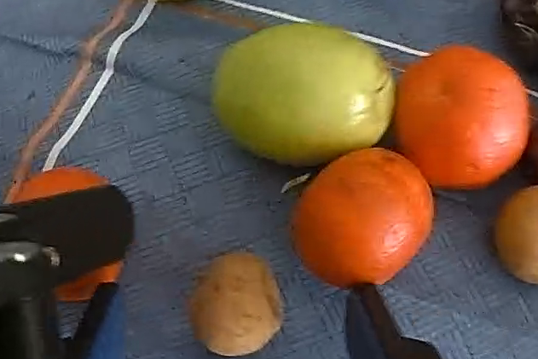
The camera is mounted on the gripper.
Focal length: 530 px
Q1. Camera's view: is leftward or rightward the way to push the green fruit @ (303, 93) so it ends up touching the larger orange @ (459, 101)?
A1. Rightward.

Q2. If I stand where the camera is, which way do I move my hand to go from the small brown fruit @ (236, 300) to the larger orange @ (459, 101), left or right?
A2. Right.

